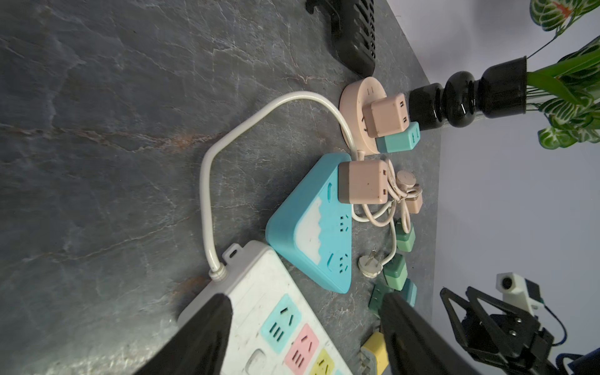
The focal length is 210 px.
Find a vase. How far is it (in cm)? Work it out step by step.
Location: (494, 95)
Edge pixels: (464, 71), (474, 118)
Size in pixels = √((474 - 464)² + (118 - 71)²) = 48 px
Physical size ≈ 8.8 cm
Depth = focal length · physical size / size in pixels = 210 · 8.8 / 48 = 38.5 cm
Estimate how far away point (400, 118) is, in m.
0.247
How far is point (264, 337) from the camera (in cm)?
16.8
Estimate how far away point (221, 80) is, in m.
0.173
